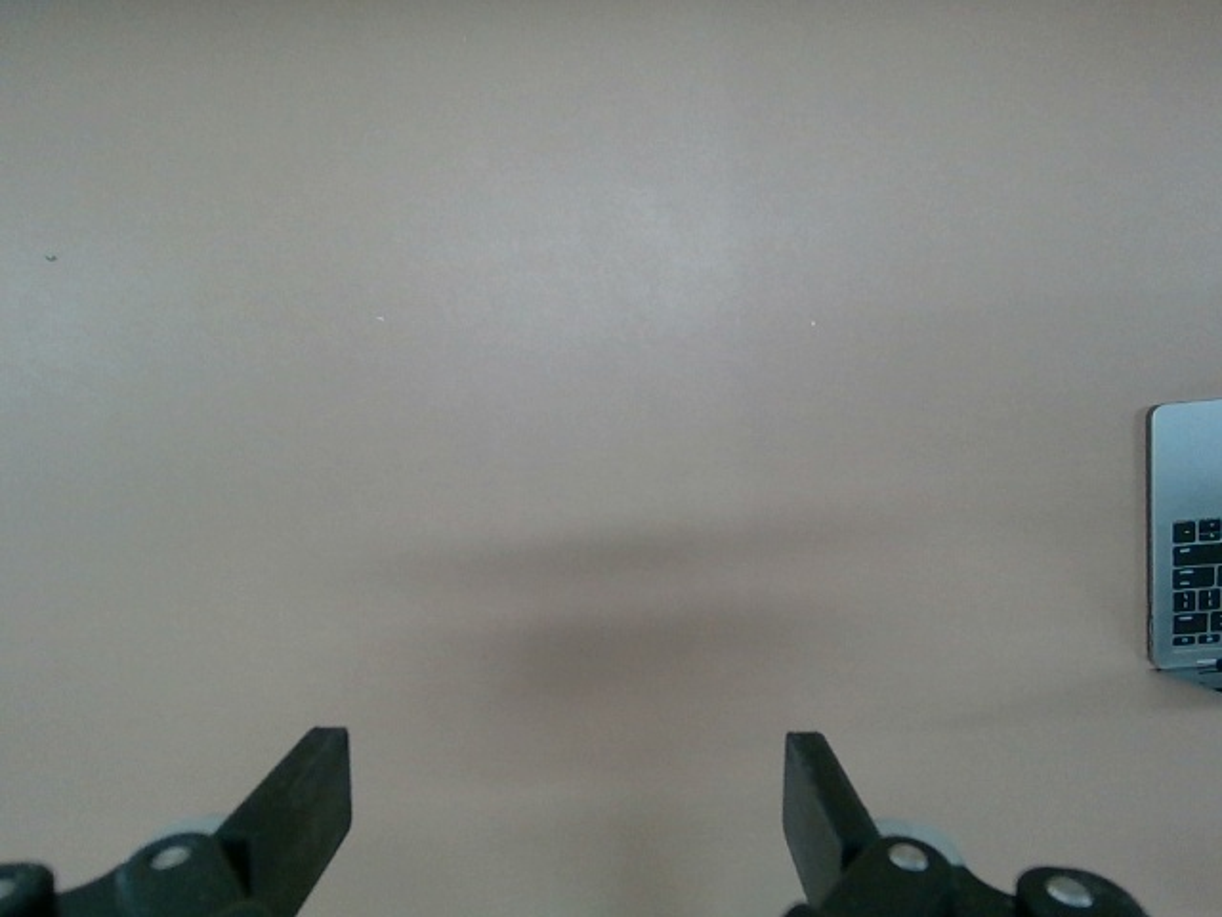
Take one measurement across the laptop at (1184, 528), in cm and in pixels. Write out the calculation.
Real span ≈ 21.7 cm
Opposite edges: (1184, 404), (1184, 677)
Span in the image = 677 - 404 = 273 px
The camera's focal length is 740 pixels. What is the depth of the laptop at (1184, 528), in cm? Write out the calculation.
Depth = focal length · real span / span in the image = 740 · 21.7 / 273 = 58.8 cm
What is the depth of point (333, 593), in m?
0.593
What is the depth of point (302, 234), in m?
0.559
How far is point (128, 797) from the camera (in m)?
0.619
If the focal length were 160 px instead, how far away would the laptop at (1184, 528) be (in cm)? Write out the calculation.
Depth = focal length · real span / span in the image = 160 · 21.7 / 273 = 12.7 cm
